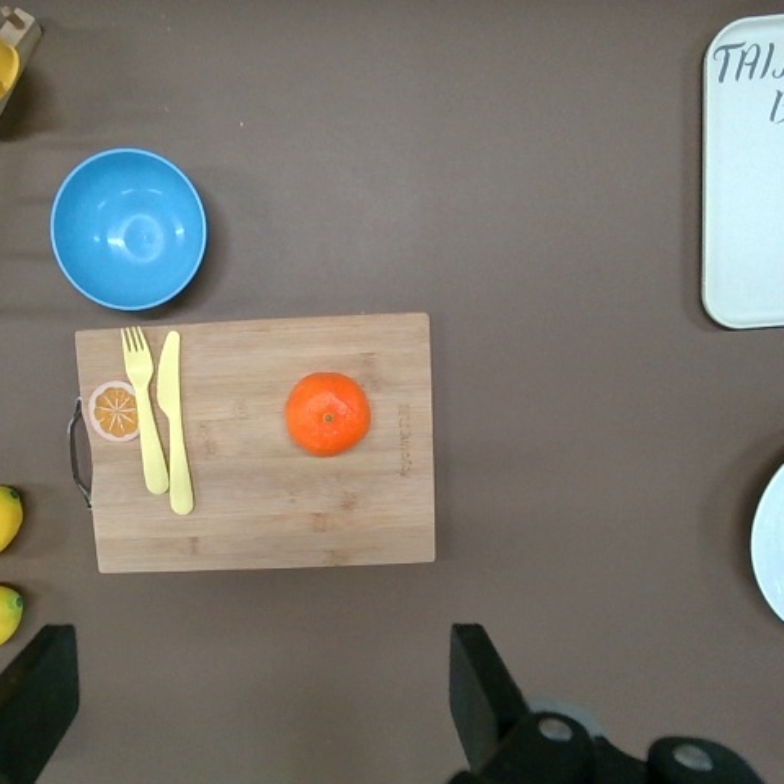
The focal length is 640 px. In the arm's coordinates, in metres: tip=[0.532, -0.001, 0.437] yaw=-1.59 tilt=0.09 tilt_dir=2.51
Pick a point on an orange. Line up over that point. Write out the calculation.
Orange: pixel (327, 407)
Where the gripper would land: (316, 402)
Error right in the picture ≈ 0.009 m
Error up in the picture ≈ -0.004 m
Picture right, in the arm's axes = (cos(yaw), sin(yaw)) = (cos(-1.59), sin(-1.59)) = (-0.019, -1.000)
Picture up, in the arm's axes = (-sin(yaw), cos(yaw)) = (1.000, -0.019)
Move = error right · picture right + error up · picture up = 0.009 · (-0.019, -1.000) + (-0.004) · (1.000, -0.019) = (-0.004, -0.009) m
Goal = tip + move = (0.532, -0.001) + (-0.004, -0.009) = (0.528, -0.010) m
Length of the move = √((-0.004)² + (-0.009)²) = 0.010 m
Lined up to begin with (within 0.02 m)? 0.010 < 0.02, so yes
